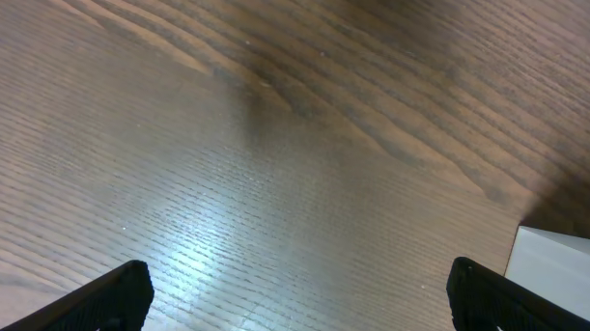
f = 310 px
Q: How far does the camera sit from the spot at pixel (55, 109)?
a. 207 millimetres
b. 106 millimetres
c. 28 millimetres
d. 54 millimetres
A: a
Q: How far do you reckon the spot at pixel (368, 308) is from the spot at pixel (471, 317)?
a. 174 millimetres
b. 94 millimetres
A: a
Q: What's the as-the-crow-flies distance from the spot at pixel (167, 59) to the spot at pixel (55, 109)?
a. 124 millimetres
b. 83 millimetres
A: b
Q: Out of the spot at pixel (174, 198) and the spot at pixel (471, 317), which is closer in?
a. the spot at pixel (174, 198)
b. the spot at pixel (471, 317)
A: b
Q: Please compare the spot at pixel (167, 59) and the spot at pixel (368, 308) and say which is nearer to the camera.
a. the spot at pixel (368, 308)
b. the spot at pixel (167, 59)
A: b
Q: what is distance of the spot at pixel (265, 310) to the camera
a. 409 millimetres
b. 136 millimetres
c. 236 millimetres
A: c
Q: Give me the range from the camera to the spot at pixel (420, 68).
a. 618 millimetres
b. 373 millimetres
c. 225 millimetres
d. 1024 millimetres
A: c
